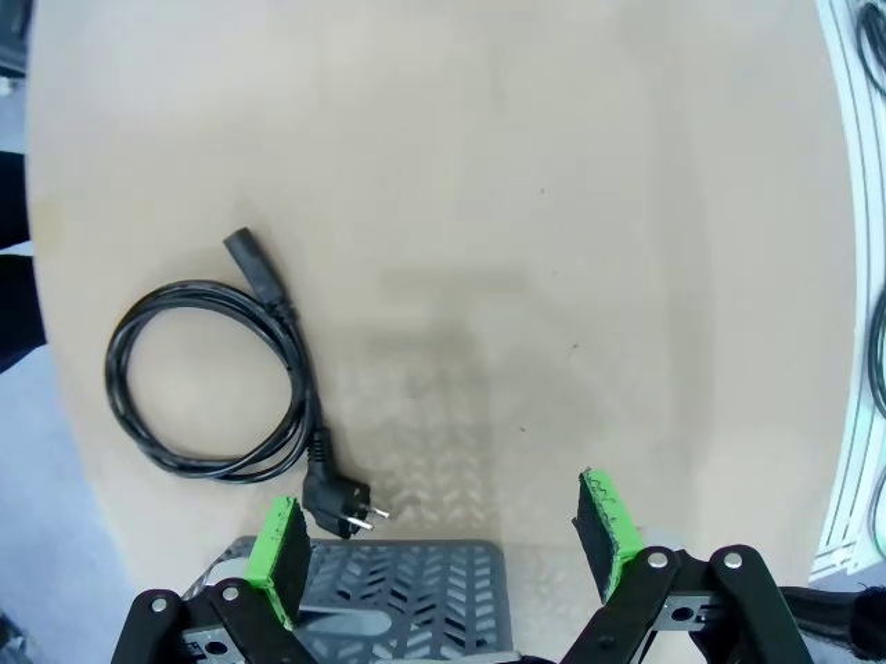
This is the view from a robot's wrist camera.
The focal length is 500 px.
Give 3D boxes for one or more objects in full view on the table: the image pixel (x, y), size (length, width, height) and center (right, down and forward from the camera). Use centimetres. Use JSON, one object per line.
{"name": "black power cable", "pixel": [339, 504], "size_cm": [18.6, 16.9, 3.5], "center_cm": [-15.0, 5.3, 29.0]}

